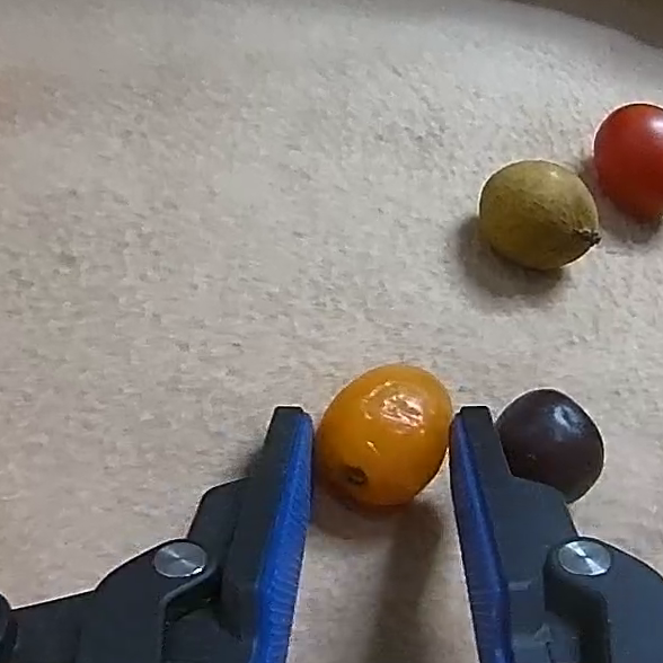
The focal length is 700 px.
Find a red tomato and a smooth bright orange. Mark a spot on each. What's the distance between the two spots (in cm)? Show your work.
Red tomato: pixel (650, 159), depth ≈ 18.2 cm
Smooth bright orange: pixel (380, 439), depth ≈ 11.5 cm
Offset in the image plane ≈ 9.4 cm
Depth offset = 18.2 - 11.5 = 6.7 cm
Straight-line distance = √(offset in the image plane² + depth offset²) = √(9.4² + 6.7²) = 11.5 cm
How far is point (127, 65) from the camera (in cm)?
17.3
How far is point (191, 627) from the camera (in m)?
0.07
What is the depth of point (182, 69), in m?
0.18
